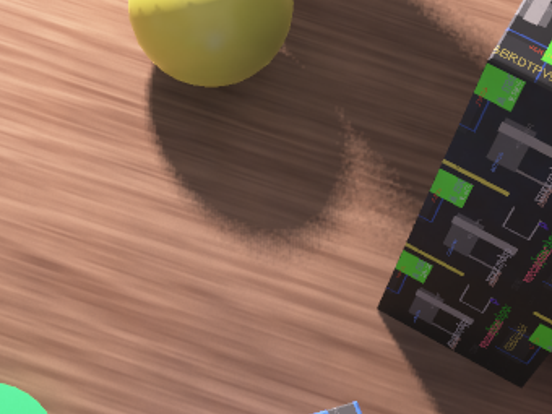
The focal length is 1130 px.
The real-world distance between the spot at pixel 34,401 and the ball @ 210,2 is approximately 177 millimetres.
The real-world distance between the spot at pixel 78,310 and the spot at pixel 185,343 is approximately 46 millimetres.
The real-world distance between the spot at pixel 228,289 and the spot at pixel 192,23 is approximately 113 millimetres.
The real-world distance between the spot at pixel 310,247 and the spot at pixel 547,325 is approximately 113 millimetres.
